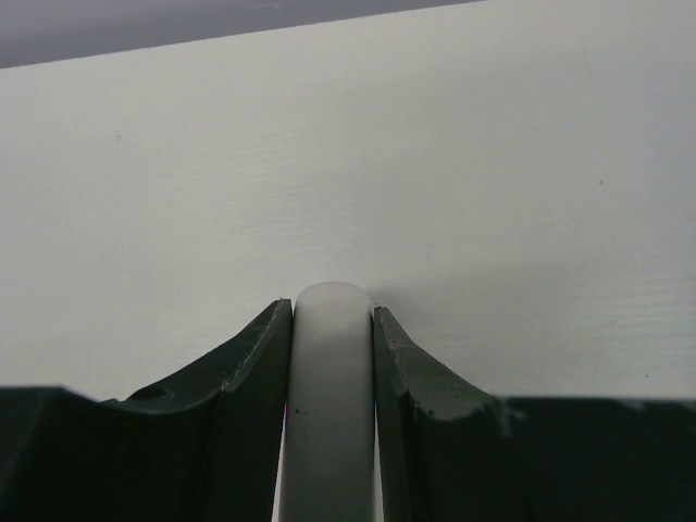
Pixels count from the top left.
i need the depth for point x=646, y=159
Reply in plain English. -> The depth is 21.2 centimeters.
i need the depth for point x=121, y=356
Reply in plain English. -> The depth is 21.7 centimeters.
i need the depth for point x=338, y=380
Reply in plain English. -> The depth is 12.7 centimeters.
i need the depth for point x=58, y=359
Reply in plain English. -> The depth is 21.9 centimeters.
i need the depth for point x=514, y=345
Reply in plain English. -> The depth is 20.1 centimeters.
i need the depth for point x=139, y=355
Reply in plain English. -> The depth is 21.6 centimeters.
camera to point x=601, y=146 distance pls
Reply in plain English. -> It's about 21.5 centimeters away.
